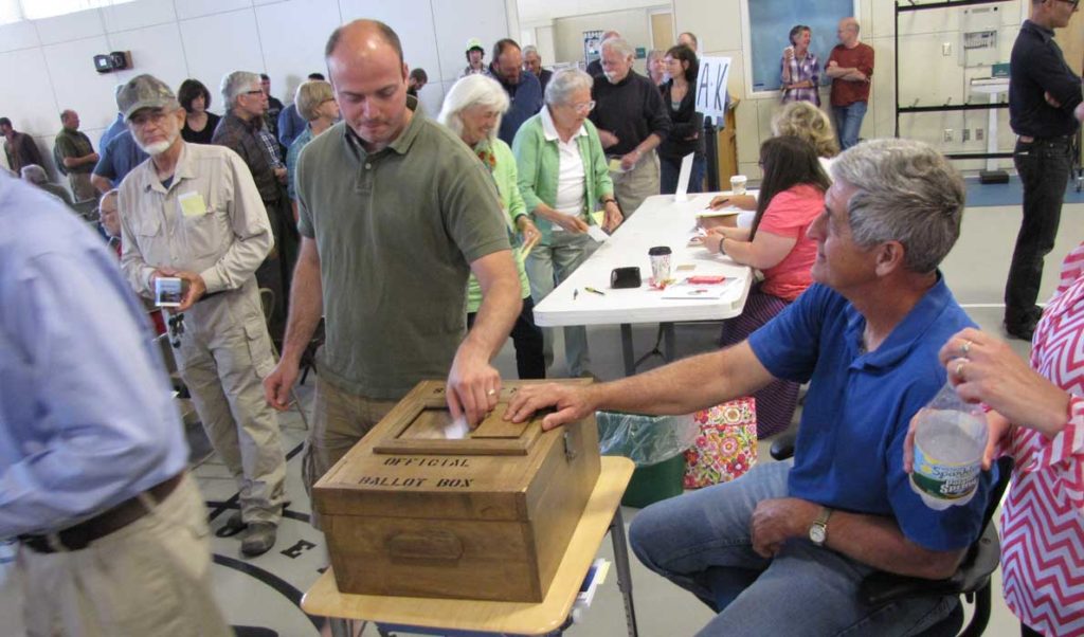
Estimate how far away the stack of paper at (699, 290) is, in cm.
294.7
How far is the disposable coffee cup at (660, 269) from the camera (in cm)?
312.3
